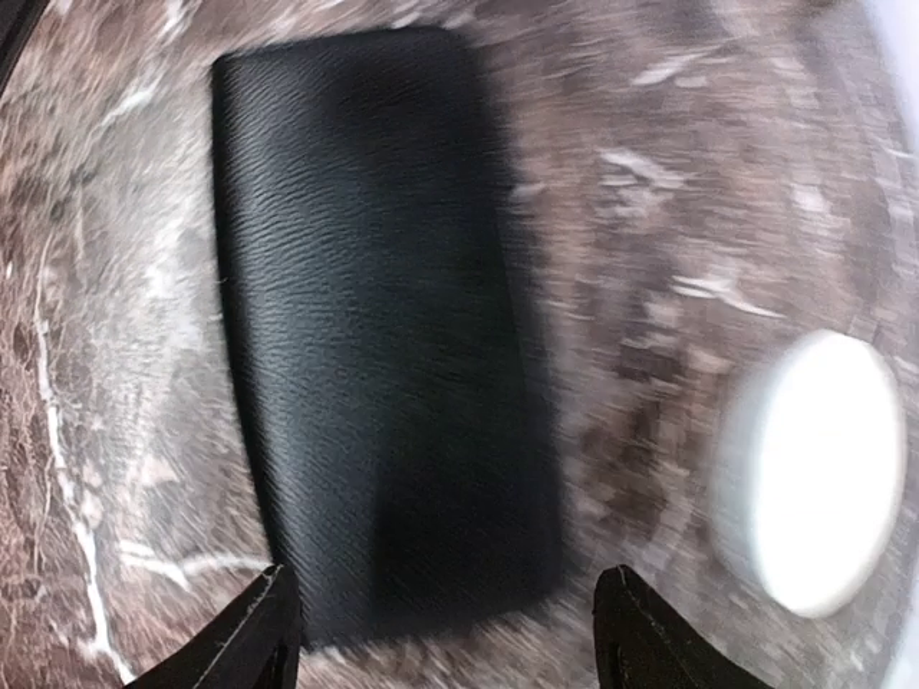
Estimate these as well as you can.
How much jaw opening does the black case at (x=381, y=315) require?
=> I'd estimate 11.1 cm.
Quick one: depth of the blurred bowl at (x=812, y=475)?
=> It's roughly 14.8 cm from the lens.
How much distance separates the camera from the black case at (x=381, y=315)?
=> It's 15.9 cm away.
